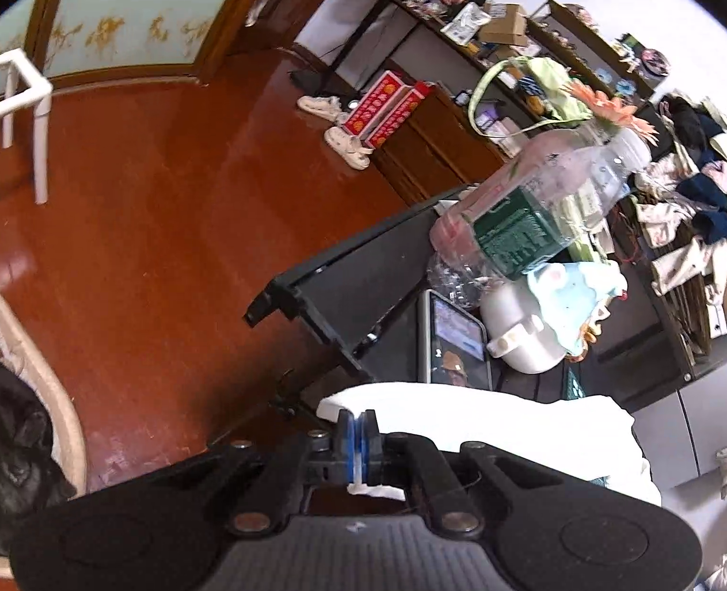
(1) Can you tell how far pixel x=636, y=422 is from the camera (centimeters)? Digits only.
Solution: 104.4
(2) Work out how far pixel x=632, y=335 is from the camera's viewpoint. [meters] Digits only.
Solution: 1.449
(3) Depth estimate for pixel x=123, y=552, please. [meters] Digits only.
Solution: 0.037
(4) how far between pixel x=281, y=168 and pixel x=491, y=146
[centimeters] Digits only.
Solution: 80.7
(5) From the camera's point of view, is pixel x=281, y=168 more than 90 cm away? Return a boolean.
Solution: true
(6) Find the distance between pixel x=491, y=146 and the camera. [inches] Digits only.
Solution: 49.5
